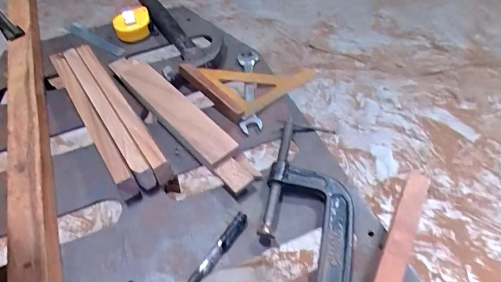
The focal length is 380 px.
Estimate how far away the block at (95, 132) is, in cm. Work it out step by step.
Edge pixels: (58, 53), (132, 197)
Actual span: about 23.6 cm
Span in pixels = sqrt((132 - 58)^2 + (197 - 53)^2) = 162 px
Distance from the camera = focal length * actual span / span in pixels = 380 * 23.6 / 162 = 55.4 cm
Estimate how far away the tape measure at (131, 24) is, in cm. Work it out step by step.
Edge pixels: (113, 28), (149, 16)
Actual span: about 7.1 cm
Span in pixels = sqrt((149 - 113)^2 + (28 - 16)^2) = 38 px
Distance from the camera = focal length * actual span / span in pixels = 380 * 7.1 / 38 = 71.0 cm
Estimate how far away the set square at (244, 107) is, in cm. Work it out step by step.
Edge pixels: (179, 71), (313, 76)
Actual span: about 20.9 cm
Span in pixels = sqrt((313 - 179)^2 + (76 - 71)^2) = 134 px
Distance from the camera = focal length * actual span / span in pixels = 380 * 20.9 / 134 = 59.3 cm
